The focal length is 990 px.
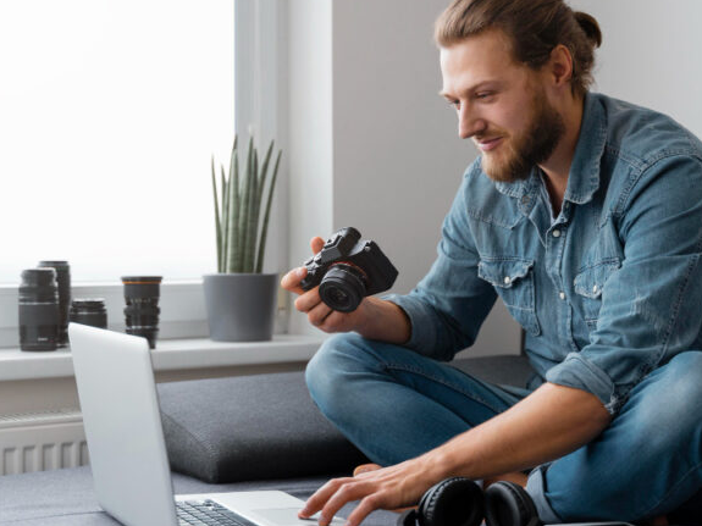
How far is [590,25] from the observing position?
1.74 meters

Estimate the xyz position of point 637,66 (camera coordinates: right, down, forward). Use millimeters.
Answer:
(709, -486, 2450)

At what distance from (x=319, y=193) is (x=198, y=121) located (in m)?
0.37

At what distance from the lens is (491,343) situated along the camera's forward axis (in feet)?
9.14

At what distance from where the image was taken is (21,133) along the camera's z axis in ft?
7.66

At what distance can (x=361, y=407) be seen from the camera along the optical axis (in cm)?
162

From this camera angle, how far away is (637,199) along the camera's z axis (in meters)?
1.45

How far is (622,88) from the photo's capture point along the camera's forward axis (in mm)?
2491

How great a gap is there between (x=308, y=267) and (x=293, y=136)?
1.12 meters

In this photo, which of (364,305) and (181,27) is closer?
(364,305)

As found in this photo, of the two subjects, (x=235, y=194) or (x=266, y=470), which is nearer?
(x=266, y=470)

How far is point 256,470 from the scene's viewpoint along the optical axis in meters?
1.73

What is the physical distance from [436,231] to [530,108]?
3.61 ft

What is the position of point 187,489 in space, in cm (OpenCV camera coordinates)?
(-27, 38, 166)

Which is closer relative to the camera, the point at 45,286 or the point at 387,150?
the point at 45,286

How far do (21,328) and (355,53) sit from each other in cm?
106

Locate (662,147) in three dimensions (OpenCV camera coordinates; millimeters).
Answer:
(459, -171, 1461)

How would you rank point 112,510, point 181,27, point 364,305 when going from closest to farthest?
point 112,510, point 364,305, point 181,27

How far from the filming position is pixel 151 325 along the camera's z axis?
228cm

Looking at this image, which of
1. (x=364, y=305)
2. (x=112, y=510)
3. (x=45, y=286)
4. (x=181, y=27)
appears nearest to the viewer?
(x=112, y=510)

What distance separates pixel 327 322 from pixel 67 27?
1.18m

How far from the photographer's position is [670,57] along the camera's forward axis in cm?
236

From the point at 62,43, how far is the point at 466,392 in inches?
53.0
